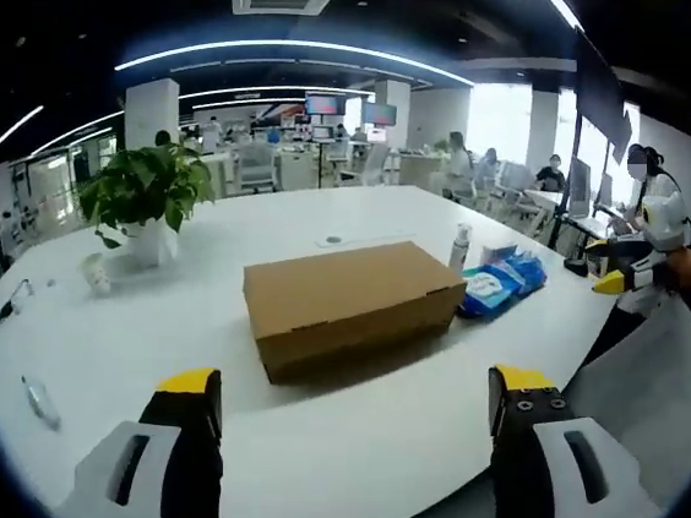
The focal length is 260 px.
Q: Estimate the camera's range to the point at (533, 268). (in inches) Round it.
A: 19 in
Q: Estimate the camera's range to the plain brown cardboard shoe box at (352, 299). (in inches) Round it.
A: 12 in
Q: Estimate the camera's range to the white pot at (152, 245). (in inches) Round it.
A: 19 in
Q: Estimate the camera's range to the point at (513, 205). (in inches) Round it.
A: 119 in
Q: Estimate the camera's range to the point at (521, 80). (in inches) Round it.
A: 126 in
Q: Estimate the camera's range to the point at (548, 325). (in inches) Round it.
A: 15 in
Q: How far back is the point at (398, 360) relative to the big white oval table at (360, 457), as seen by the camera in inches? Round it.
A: 5 in
